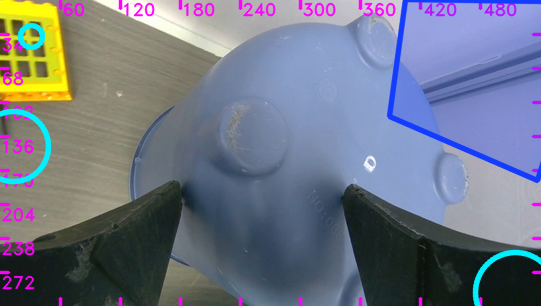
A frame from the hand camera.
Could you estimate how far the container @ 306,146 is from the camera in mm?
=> It's 138 millimetres away.
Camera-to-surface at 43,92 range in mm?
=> Roughly 290 millimetres.
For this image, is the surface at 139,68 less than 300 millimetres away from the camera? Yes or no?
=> no
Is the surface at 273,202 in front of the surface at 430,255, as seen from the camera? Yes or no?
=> no
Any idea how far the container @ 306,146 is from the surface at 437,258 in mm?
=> 80 millimetres or so.
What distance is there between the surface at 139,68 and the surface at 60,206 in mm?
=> ~192 millimetres
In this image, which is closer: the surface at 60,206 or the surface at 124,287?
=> The surface at 124,287 sits closer.
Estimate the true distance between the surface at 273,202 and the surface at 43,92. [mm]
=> I get 303 millimetres.
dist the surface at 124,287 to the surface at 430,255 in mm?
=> I get 93 millimetres.
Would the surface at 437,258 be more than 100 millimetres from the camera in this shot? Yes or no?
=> no
